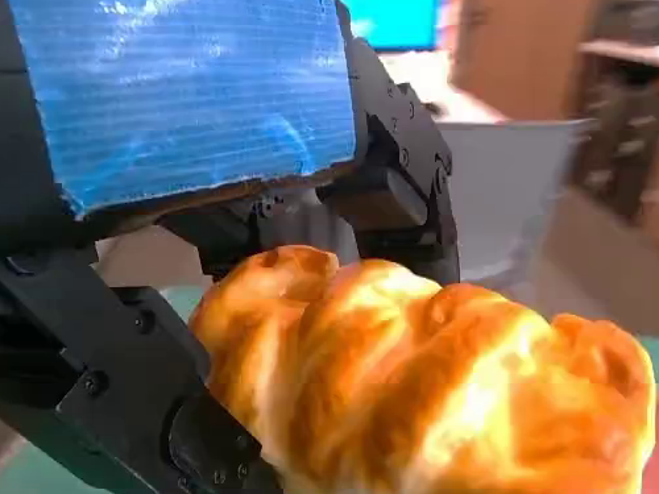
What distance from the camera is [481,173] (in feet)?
3.295

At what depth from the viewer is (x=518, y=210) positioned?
1.051m

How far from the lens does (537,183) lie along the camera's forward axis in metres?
1.003

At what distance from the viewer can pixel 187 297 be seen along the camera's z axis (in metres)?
0.510

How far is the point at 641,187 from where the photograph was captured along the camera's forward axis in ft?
7.403

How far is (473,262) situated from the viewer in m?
1.159

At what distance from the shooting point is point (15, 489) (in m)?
0.305
